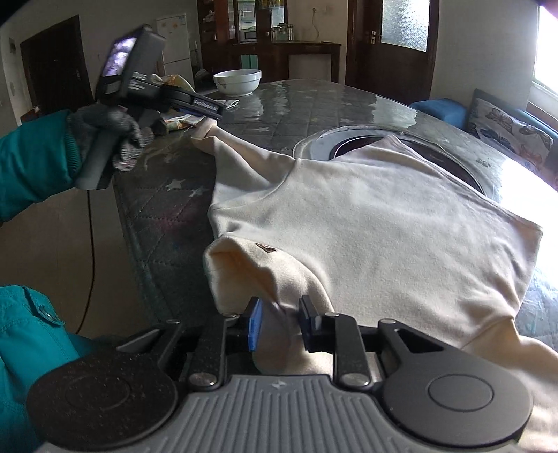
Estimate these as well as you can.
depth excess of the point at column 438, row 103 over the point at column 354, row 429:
112.0 cm
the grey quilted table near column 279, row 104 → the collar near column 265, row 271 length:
50.6 cm
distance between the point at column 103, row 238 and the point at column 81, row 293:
38.2 cm
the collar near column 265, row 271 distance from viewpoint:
15.0 cm
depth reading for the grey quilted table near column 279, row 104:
53.3 cm
